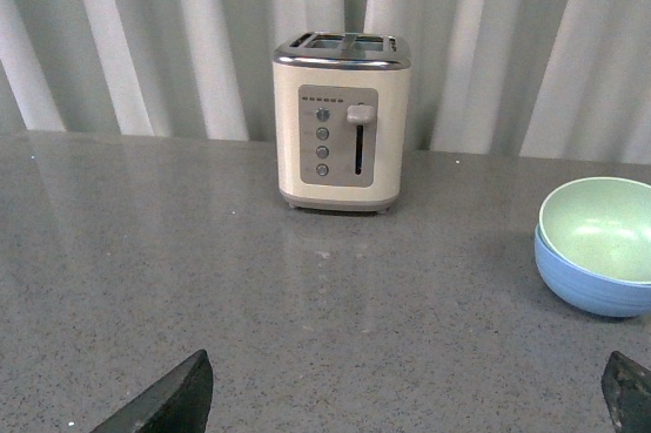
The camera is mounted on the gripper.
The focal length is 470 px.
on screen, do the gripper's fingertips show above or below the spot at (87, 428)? above
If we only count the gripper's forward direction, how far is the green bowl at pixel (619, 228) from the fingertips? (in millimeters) approximately 345 mm
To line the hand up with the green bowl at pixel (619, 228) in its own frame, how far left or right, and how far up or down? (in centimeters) right: 25.2 cm, down: 12.7 cm
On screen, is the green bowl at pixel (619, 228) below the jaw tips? no
